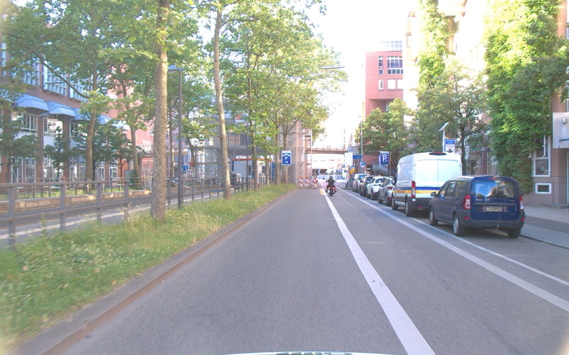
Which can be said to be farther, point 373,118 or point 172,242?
point 373,118

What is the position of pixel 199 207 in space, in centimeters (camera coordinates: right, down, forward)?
(-277, 97, 1484)

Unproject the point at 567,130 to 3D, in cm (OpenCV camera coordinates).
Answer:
(1332, -204, 2294)

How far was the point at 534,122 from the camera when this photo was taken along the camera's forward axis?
24456 mm

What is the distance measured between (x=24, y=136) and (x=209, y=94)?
2428 centimetres

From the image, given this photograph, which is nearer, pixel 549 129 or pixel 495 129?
pixel 549 129

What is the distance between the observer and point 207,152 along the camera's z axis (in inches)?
2875

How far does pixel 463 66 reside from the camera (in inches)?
1334

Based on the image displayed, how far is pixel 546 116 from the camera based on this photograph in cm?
2412

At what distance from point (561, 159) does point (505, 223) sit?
47.5 ft

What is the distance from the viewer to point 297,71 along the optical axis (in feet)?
126

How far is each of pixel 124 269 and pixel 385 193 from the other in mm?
21566

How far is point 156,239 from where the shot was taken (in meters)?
9.56

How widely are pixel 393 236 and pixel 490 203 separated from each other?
2.66 metres

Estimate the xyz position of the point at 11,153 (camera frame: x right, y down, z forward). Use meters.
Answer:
(-23.72, -1.69, 40.84)

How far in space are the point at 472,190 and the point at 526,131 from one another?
14.4 metres

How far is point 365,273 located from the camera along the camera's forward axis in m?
7.50

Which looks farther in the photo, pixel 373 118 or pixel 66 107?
pixel 373 118

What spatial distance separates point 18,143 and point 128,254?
36778mm

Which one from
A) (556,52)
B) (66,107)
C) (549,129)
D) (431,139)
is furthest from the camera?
(66,107)

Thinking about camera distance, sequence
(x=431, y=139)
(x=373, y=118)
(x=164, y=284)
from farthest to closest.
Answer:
(x=373, y=118), (x=431, y=139), (x=164, y=284)

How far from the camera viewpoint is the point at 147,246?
28.9ft

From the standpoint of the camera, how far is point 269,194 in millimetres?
28633
